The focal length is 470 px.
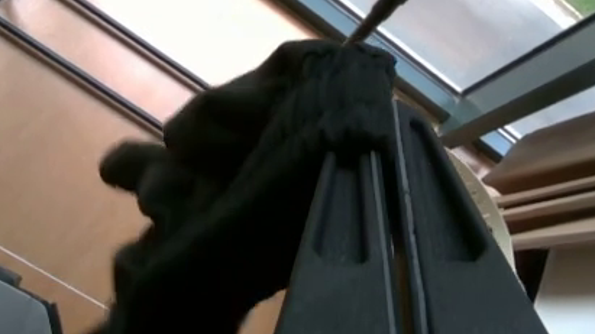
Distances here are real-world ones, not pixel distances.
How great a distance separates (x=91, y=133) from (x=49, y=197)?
0.17m

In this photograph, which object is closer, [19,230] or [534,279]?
[19,230]

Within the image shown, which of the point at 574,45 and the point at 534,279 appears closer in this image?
the point at 574,45

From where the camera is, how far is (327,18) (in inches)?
56.52

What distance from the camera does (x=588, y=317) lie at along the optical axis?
1206 mm

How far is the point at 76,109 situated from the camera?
1.17 m

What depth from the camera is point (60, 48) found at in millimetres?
1191

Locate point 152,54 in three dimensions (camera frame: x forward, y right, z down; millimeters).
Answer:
(1263, -379, -300)

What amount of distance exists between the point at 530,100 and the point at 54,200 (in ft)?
3.81

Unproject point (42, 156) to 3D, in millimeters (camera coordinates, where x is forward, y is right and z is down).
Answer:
(1122, -575, -25)

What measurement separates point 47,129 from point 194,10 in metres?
0.50

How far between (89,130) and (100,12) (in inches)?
12.59

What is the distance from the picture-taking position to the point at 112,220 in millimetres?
1140

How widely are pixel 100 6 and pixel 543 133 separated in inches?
49.85

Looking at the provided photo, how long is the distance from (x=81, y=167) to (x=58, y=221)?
5.21 inches

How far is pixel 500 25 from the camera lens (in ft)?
4.01

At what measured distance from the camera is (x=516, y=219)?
134.3cm

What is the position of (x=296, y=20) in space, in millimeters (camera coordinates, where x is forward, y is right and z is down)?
(1463, -3, -463)

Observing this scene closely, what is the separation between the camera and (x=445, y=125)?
1501 mm

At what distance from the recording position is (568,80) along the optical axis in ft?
3.37
